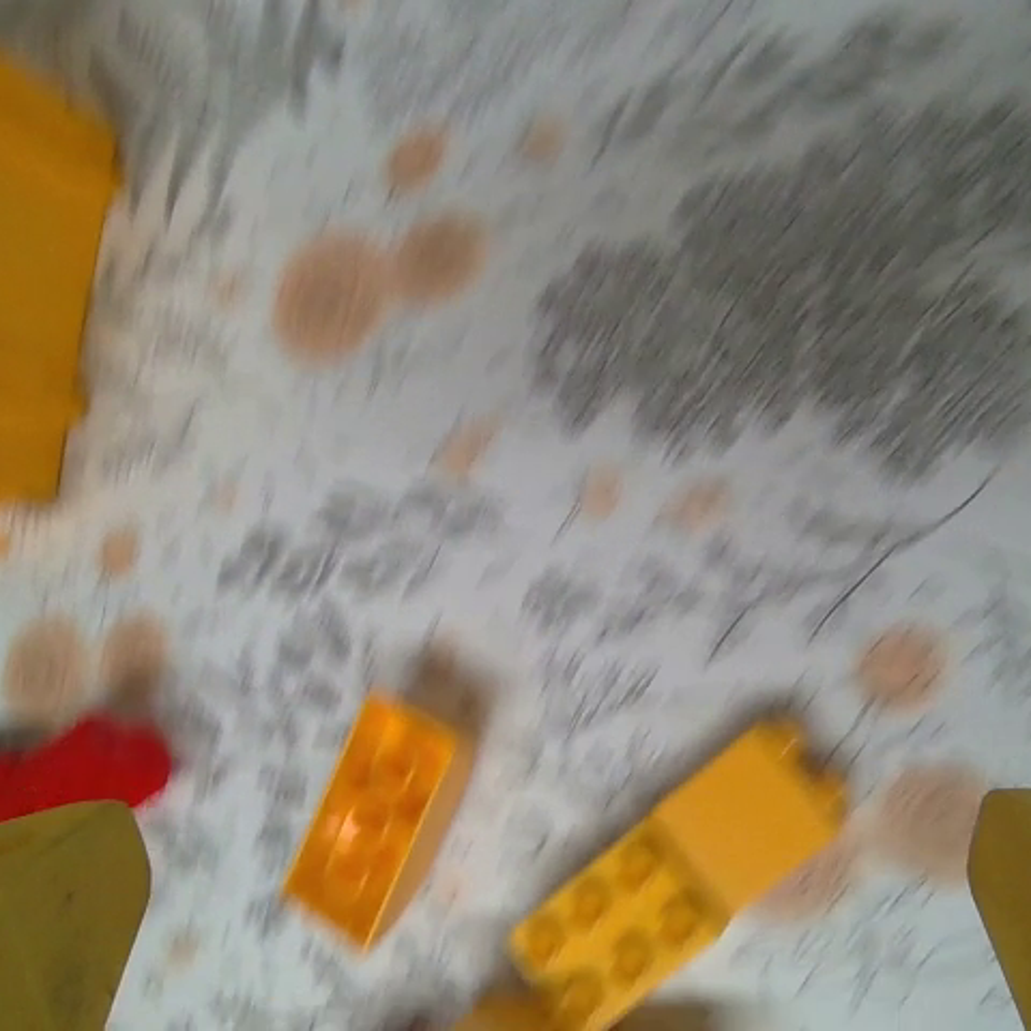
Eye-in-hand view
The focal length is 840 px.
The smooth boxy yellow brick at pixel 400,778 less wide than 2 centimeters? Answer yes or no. No.
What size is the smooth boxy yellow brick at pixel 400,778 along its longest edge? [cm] 6
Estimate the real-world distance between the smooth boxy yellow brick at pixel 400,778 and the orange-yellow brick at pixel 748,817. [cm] 9
